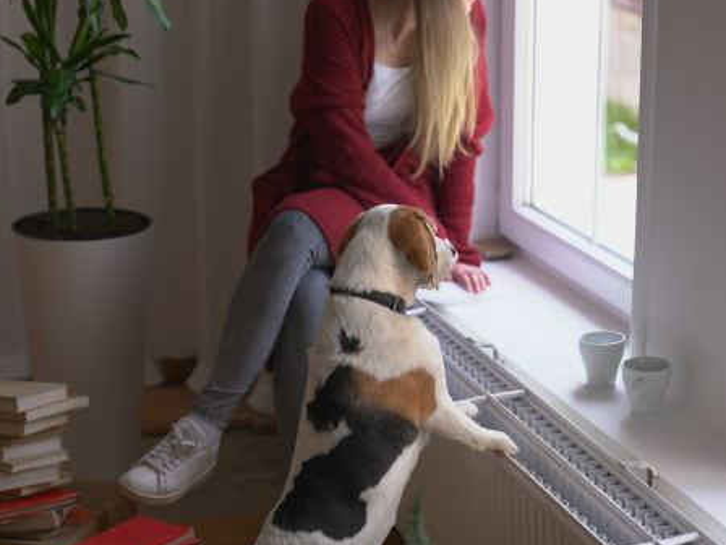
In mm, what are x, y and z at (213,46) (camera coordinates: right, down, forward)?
(-375, -566, 3669)

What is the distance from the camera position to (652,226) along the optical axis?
2352 millimetres

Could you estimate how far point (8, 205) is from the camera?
3.80 meters

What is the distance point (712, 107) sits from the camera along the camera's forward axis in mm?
2138

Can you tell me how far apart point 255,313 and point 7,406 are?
483 millimetres

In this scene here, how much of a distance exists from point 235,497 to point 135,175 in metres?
0.98

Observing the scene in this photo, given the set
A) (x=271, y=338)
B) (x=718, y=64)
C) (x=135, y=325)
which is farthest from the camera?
(x=135, y=325)

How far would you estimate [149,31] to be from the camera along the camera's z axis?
12.1 feet

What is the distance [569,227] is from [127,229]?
992 millimetres

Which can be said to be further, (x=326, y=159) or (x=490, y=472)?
(x=326, y=159)

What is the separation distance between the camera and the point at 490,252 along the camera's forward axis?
322cm

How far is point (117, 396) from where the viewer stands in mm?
3272

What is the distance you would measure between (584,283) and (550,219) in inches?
10.4

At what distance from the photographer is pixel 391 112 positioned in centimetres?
305

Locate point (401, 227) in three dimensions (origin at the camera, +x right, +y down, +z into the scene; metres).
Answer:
(0.06, -0.07, 2.14)

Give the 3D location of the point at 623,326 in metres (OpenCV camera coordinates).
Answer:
(0.49, 0.10, 2.73)

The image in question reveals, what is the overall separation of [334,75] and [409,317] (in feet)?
3.01

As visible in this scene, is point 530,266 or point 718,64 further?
point 530,266

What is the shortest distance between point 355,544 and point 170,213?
1.92 metres

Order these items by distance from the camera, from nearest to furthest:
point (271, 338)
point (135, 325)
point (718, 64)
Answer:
1. point (718, 64)
2. point (271, 338)
3. point (135, 325)

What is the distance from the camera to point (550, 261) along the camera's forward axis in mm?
3068

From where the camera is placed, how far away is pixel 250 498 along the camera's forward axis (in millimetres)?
3200

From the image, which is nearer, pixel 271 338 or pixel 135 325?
pixel 271 338
